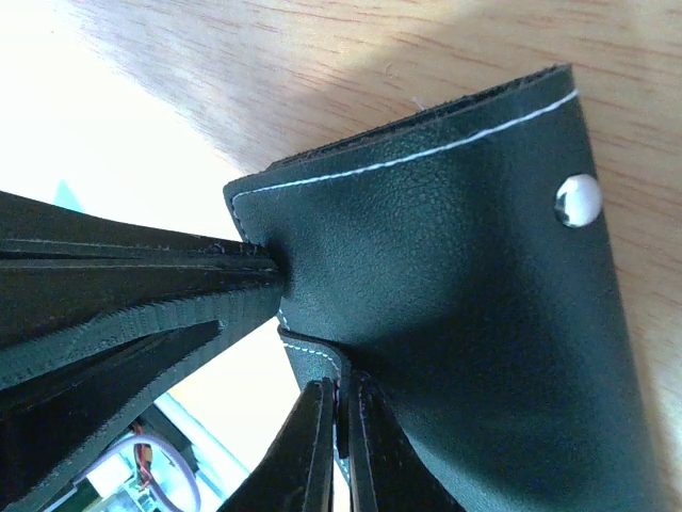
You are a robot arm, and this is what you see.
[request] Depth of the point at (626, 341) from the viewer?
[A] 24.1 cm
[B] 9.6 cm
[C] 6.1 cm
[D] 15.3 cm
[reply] C
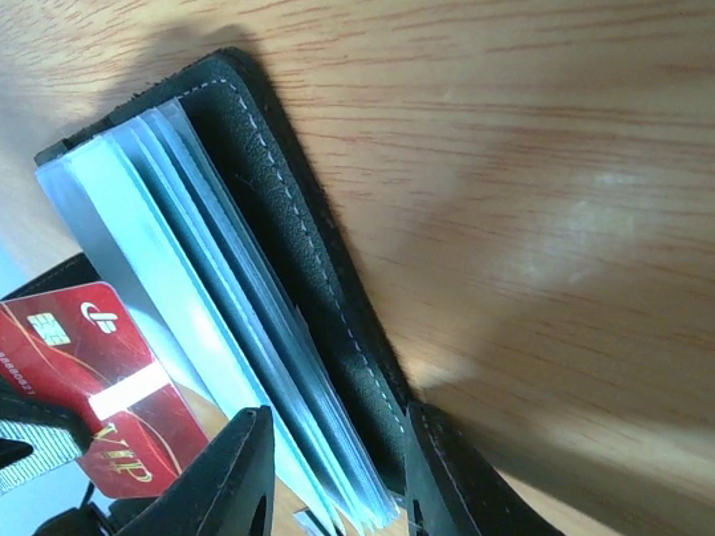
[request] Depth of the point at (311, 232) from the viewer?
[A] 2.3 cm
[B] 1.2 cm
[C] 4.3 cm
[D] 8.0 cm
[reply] D
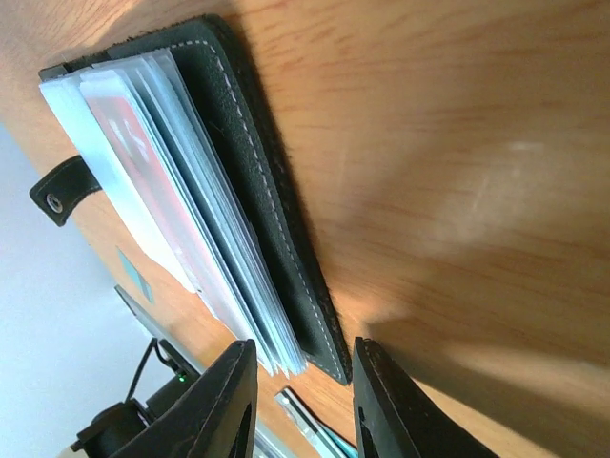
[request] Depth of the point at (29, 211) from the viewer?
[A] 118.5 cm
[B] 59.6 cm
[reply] B
